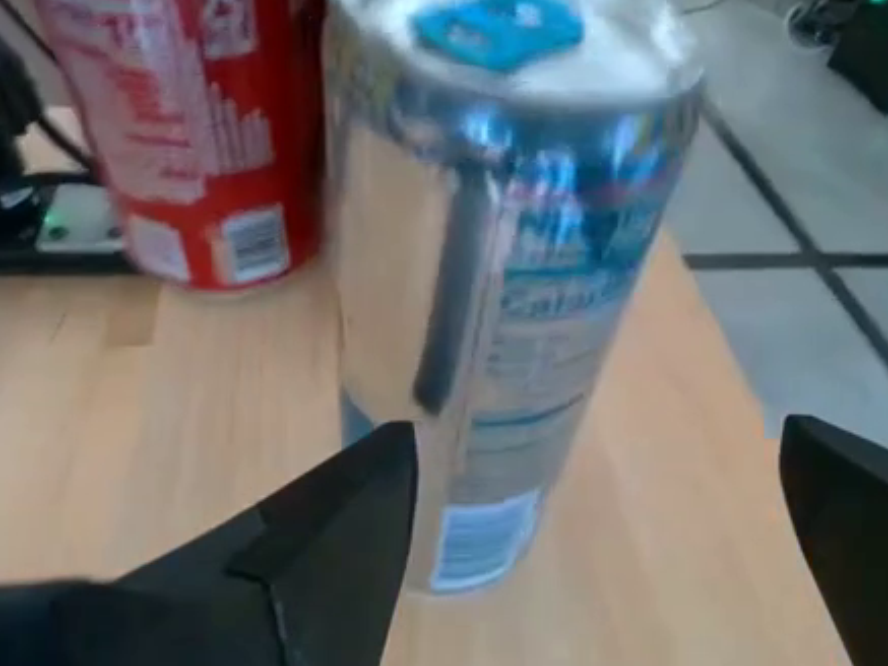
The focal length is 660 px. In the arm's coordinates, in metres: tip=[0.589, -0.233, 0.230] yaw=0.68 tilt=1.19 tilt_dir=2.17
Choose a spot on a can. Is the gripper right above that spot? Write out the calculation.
Can: at (185, 55)
Spot straight below the gripper: (527, 644)
Error right in the picture ≈ -0.102 m
Error up in the picture ≈ 0.101 m
Picture right, in the arm's axes = (cos(yaw), sin(yaw)) = (cos(0.68), sin(0.68)) = (0.778, 0.629)
Picture up, in the arm's axes = (-sin(yaw), cos(yaw)) = (-0.629, 0.778)
Move = error right * picture right + error up * picture up = -0.102 * (0.778, 0.629) + 0.101 * (-0.629, 0.778) = (-0.143, 0.014) m
New position = tip + move = (0.589, -0.233) + (-0.143, 0.014) = (0.446, -0.219) m
Length of the move = sqrt((-0.143)^2 + 0.014^2) = 0.144 m
Lined up (within 0.02 m)? 0.144 >= 0.02, so no
